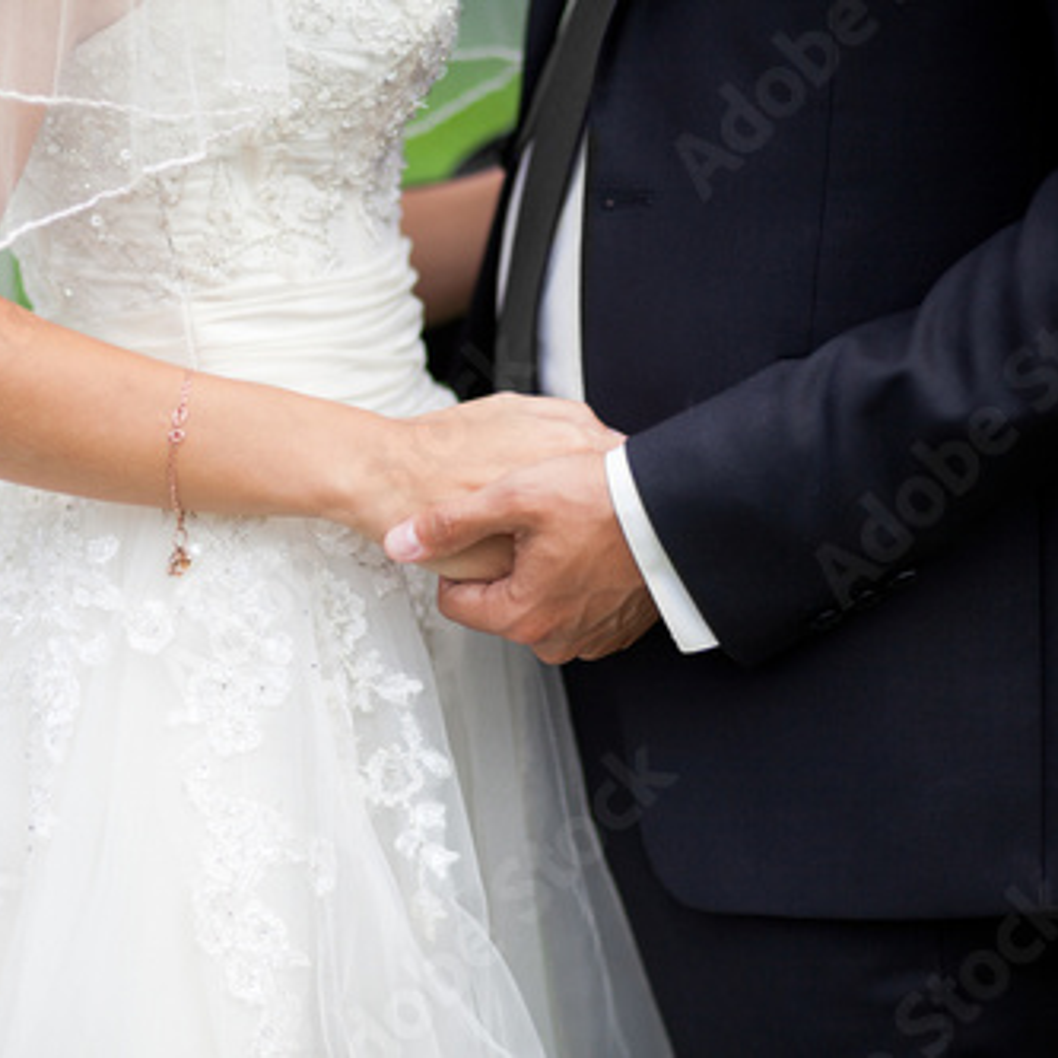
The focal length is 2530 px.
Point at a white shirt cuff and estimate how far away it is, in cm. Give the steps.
Position in the image: (656, 560)
Endpoints: (608, 452), (697, 652)
Apparent span = √((697 - 608)² + (652 - 452)²) = 219 px
Physical span ≈ 9.1 cm
Depth = focal length · physical span / apparent span = 2530 · 9.1 / 219 = 105.1 cm
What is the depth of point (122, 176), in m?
1.05
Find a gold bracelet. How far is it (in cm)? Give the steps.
Position in the image: (169, 474)
Endpoints: (176, 576), (189, 373)
Apparent span = √((189 - 176)² + (576 - 373)²) = 203 px
Physical span ≈ 8.7 cm
Depth = focal length · physical span / apparent span = 2530 · 8.7 / 203 = 108.4 cm
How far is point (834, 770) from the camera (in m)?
1.07
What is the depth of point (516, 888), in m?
1.16
